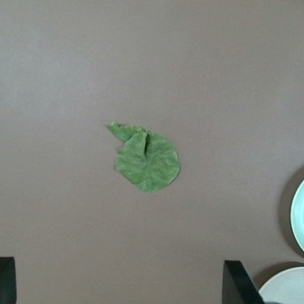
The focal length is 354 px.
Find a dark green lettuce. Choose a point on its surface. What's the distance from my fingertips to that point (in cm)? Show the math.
Where the fingertips would meet: at (119, 277), depth: about 16.4 cm
Dark green lettuce: at (148, 161), depth: about 63.9 cm
Ahead = object depth - fingertip depth = 63.9 - 16.4 = 47.5 cm
Right of the fingertips: about 2.2 cm
Down from the fingertips: about -3.1 cm
Total distance = sqrt(ahead^2 + right^2 + down^2) = sqrt(47.5^2 + 2.2^2 + (-3.1)^2) = 47.7 cm
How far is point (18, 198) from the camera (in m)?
0.64
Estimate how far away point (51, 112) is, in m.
0.64
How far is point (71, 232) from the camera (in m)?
0.64
